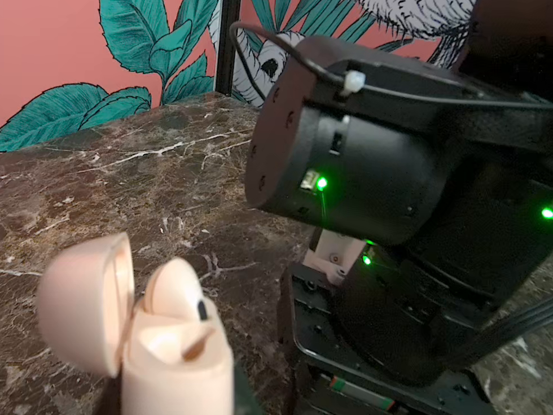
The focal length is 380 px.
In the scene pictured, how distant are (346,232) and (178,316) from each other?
89 millimetres

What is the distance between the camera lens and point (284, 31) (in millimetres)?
785

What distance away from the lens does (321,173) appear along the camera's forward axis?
140 millimetres

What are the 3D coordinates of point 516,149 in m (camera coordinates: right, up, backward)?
(0.078, 0.020, -0.156)

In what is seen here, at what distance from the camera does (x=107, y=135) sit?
0.583 metres

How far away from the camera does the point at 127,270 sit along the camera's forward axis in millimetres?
80

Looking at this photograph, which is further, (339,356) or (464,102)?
(339,356)

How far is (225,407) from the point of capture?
0.231ft

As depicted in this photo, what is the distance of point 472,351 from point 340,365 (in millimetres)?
53

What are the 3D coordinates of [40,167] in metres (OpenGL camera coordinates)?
(-0.332, 0.050, -0.476)

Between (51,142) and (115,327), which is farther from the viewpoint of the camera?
(51,142)

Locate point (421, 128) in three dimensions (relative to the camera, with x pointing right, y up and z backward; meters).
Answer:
(0.047, 0.026, -0.144)

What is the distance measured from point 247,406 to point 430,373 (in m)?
0.145

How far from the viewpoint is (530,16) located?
156 mm

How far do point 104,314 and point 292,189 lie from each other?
0.086m

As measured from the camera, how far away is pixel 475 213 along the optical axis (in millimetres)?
169

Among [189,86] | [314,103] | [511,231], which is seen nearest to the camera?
[314,103]

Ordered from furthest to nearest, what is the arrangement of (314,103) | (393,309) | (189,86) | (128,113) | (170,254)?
(189,86) → (128,113) → (170,254) → (393,309) → (314,103)

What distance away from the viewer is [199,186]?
0.510 m

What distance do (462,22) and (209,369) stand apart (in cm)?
69.0

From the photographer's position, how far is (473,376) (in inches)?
9.47

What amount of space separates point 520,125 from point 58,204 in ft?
1.444

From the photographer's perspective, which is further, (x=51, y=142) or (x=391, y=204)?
(x=51, y=142)
